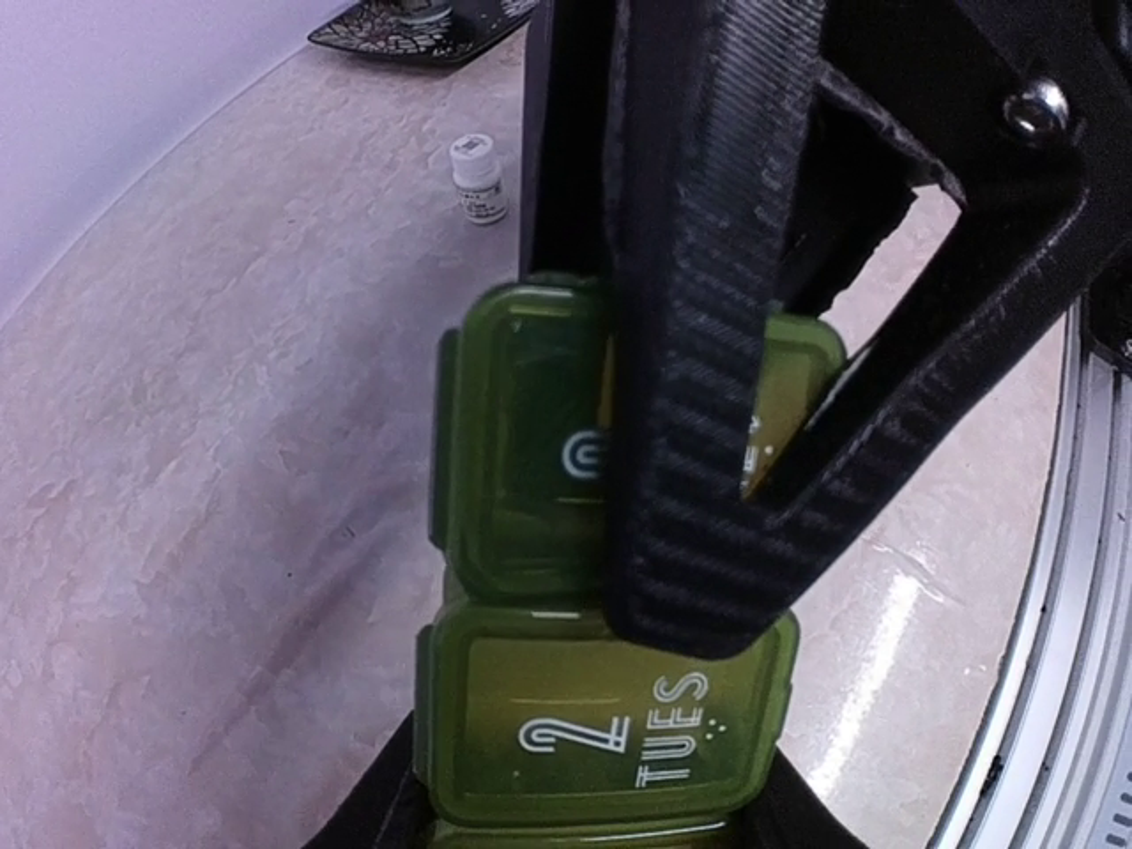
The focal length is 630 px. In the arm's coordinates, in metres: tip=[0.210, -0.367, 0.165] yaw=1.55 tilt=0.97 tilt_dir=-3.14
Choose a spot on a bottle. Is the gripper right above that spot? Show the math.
Bottle: at (478, 172)
Going straight down, the gripper lands at: (575, 734)
Gap right in the image ≈ -0.054 m
Gap up in the image ≈ 0.289 m
Image right, in the arm's axes = (cos(yaw), sin(yaw)) = (cos(1.55), sin(1.55)) = (0.021, 1.000)
Image up, in the arm's axes = (-sin(yaw), cos(yaw)) = (-1.000, 0.021)
Move = gap right × image right + gap up × image up = -0.054 × (0.021, 1.000) + 0.289 × (-1.000, 0.021) = (-0.290, -0.048) m
Goal = tip + move = (0.210, -0.367) + (-0.290, -0.048) = (-0.080, -0.415) m
Length of the move = √((-0.290)² + (-0.048)²) = 0.294 m
Lined up (within 0.02 m)? 0.294 ≥ 0.02, so no
